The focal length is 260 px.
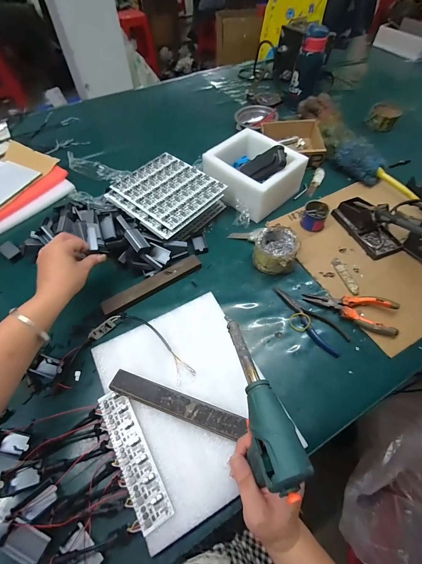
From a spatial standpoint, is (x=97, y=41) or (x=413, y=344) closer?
(x=413, y=344)

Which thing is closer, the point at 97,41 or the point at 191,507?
the point at 191,507

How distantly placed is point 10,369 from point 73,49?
2395mm

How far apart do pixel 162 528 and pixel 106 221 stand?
49.2cm

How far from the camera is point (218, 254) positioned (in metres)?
0.56

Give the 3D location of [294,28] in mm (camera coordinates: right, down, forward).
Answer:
(306, -926, 946)

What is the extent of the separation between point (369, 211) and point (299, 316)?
266 millimetres

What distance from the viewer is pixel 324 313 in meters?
0.47

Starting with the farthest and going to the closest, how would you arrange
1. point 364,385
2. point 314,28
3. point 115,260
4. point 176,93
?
point 176,93 → point 314,28 → point 115,260 → point 364,385

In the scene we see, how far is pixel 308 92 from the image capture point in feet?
2.71

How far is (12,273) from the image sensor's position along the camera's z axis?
20.97 inches

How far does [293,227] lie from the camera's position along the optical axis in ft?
1.93

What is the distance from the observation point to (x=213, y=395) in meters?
0.39

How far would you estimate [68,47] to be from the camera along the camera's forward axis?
182.9cm

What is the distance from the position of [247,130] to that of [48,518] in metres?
0.80

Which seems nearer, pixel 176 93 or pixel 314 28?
pixel 314 28

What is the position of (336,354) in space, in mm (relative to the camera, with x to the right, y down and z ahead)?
(208, 120, 427)

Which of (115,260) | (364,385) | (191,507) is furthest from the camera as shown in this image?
(115,260)

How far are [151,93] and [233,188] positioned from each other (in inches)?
25.48

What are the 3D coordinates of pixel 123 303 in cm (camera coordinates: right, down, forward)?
(-16.5, 4.1, 48.1)

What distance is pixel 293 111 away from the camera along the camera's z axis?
2.920 ft

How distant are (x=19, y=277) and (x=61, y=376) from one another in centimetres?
26.0

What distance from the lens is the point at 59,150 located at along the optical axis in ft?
2.51
